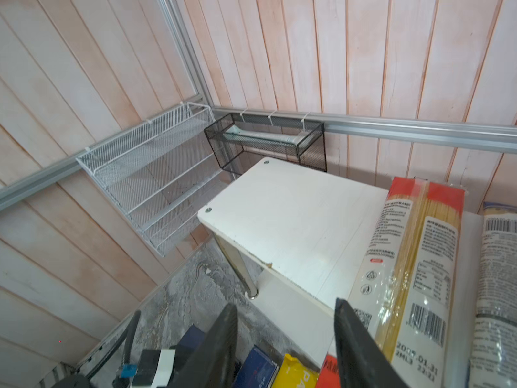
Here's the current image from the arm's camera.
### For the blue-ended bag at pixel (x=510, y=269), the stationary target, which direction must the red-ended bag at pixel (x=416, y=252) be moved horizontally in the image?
right

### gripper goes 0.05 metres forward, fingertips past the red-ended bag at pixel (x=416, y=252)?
No

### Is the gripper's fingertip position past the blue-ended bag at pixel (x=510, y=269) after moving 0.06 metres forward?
No

